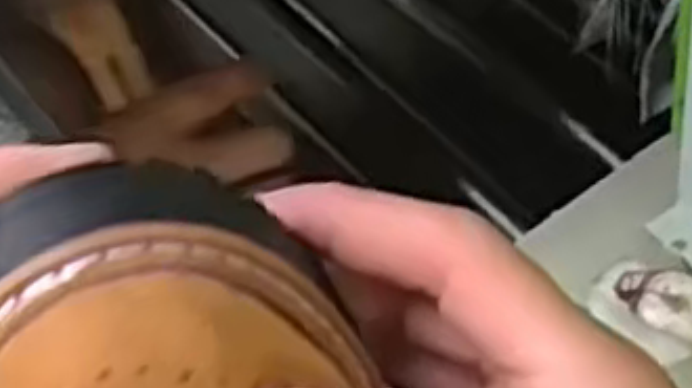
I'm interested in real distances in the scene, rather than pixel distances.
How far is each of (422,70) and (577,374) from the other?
652 millimetres

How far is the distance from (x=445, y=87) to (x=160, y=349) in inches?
27.21

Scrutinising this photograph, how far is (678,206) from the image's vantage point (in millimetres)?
553

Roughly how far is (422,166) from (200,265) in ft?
2.253

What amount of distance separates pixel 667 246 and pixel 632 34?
105 millimetres

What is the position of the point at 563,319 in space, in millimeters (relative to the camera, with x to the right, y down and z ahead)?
(45, 26, 278)

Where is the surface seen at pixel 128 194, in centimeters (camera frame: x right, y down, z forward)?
(-3.9, 0.0, 25.5)

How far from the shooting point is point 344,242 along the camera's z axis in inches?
11.21

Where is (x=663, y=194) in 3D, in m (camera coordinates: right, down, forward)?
(0.133, 0.000, 0.560)

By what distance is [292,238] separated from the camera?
283mm

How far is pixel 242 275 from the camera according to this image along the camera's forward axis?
25.4 cm

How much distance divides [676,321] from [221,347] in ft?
1.022

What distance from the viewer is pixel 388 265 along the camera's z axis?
11.24 inches

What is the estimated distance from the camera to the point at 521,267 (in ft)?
0.923

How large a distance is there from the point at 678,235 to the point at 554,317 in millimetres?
283

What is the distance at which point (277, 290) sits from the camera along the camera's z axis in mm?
261

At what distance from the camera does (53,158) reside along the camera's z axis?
0.835ft

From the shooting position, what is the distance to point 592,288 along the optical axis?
0.540 metres
